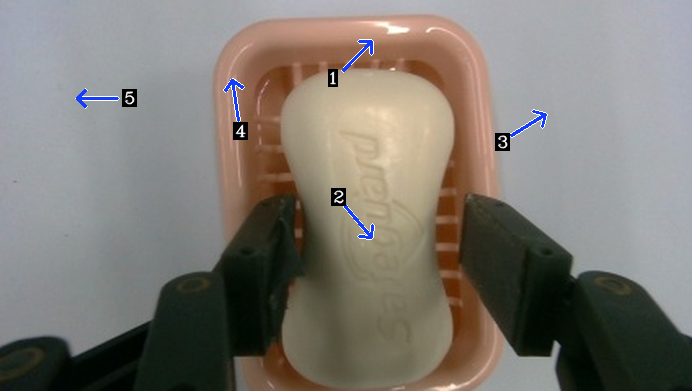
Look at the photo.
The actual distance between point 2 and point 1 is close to 7 cm.
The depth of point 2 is 9 cm.
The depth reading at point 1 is 12 cm.
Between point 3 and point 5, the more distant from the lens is point 3.
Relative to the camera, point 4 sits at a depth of 12 cm.
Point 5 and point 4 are 6 cm apart.
